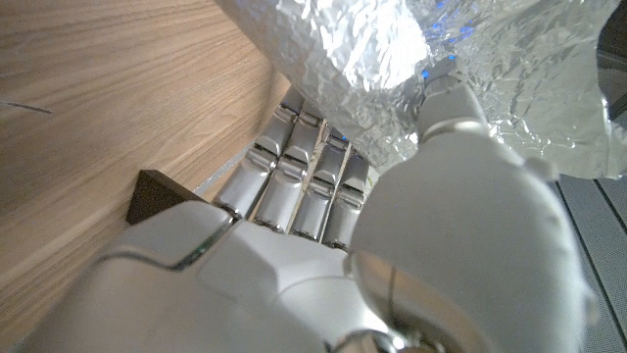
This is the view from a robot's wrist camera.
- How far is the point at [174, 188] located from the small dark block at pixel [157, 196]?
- approximately 0.9 inches
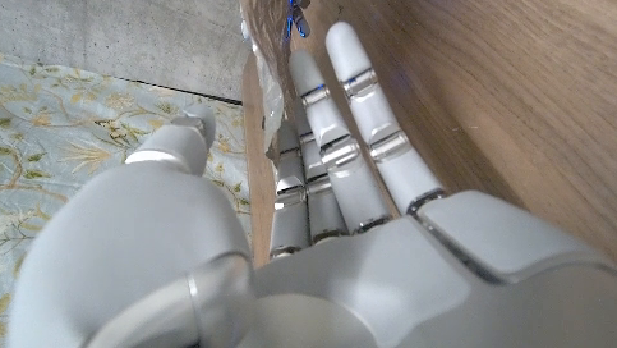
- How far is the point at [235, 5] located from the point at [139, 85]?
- approximately 15.3 inches
